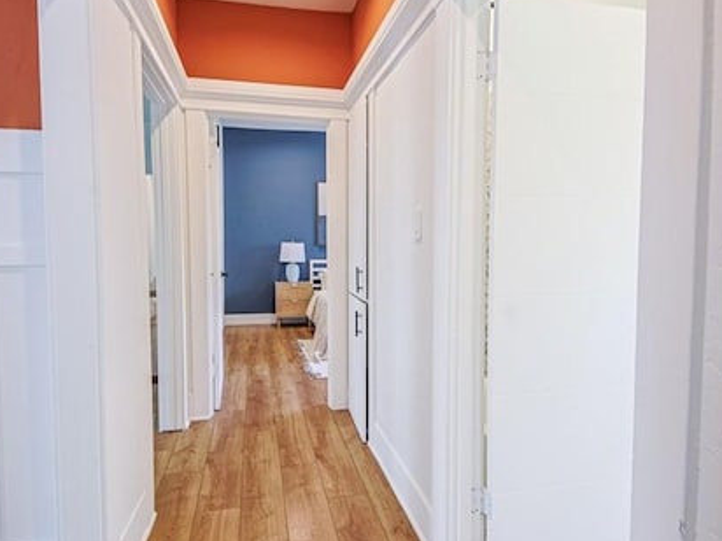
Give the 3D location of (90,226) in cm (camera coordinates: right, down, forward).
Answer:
(-80, -13, 132)

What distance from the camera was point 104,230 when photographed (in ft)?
4.54

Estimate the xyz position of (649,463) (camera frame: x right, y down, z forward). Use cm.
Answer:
(46, 30, 77)

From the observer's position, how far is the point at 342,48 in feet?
9.93

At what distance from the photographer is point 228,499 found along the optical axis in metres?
2.17

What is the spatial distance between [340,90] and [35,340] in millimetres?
2294

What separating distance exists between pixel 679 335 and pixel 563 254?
0.97 m

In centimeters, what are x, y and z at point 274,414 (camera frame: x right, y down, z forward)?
(-60, 97, 316)

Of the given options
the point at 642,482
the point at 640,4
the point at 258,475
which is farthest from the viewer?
the point at 258,475

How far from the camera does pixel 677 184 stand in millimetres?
693

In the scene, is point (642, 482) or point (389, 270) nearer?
point (642, 482)

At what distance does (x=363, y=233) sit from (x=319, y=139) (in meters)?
3.85

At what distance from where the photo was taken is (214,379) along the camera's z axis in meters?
3.17

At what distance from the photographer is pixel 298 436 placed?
2825 millimetres

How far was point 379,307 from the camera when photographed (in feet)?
8.23

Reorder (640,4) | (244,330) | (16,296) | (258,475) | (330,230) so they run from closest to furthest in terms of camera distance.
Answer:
(16,296)
(640,4)
(258,475)
(330,230)
(244,330)

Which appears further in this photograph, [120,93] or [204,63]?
[204,63]

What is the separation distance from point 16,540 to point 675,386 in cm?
201

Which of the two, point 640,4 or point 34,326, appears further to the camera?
point 640,4

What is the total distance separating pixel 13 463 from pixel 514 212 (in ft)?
6.26

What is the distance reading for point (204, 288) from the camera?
2960mm

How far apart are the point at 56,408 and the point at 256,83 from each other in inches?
86.8

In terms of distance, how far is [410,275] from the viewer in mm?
2039
